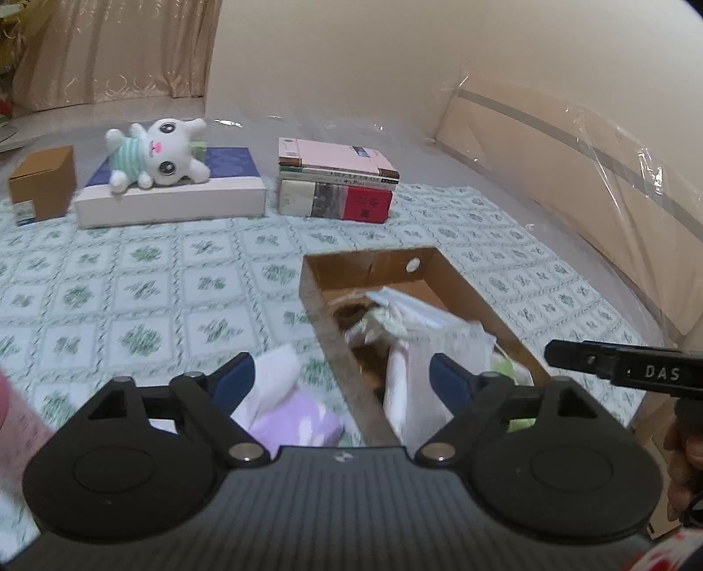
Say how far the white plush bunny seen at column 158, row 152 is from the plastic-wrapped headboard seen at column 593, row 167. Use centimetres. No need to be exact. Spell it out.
One hundred thirty-five centimetres.

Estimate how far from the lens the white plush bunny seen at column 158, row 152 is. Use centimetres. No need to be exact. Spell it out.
Forty-five centimetres.

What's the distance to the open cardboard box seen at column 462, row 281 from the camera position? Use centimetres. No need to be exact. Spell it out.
Forty-four centimetres.

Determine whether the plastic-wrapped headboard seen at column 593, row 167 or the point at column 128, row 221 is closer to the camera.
The point at column 128, row 221.

